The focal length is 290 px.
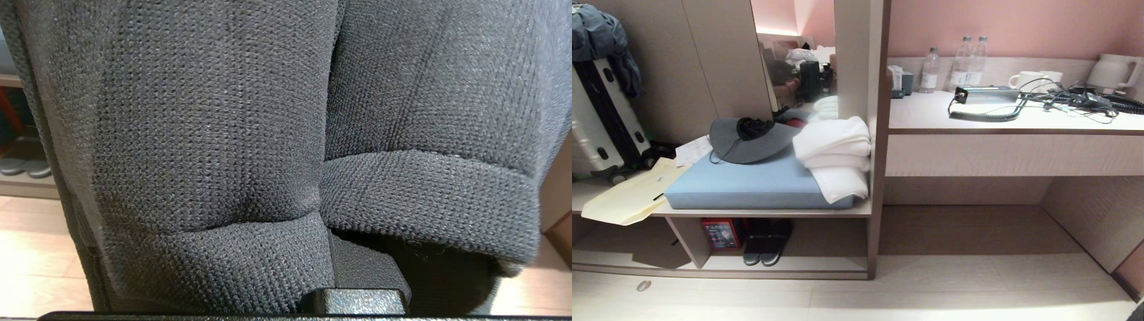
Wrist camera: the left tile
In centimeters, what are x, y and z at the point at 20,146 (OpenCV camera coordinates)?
(-88.3, -4.6, 93.9)

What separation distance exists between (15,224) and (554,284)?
1589mm

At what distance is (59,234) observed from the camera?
0.834 metres

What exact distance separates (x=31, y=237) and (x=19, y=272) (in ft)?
0.369

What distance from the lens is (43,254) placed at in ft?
2.576

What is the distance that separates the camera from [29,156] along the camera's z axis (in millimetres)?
914

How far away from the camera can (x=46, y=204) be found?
0.905 metres

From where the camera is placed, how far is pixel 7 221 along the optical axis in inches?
33.57

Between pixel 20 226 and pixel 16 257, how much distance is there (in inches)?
4.33

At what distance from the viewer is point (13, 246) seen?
0.794 metres

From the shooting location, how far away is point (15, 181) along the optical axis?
0.889 m

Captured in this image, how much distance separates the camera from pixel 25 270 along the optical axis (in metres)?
0.749

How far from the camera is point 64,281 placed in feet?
2.421

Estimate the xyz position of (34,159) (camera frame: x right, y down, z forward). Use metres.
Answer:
(-0.806, -0.003, 0.903)

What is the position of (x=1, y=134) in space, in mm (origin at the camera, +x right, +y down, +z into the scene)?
(-938, -85, 932)
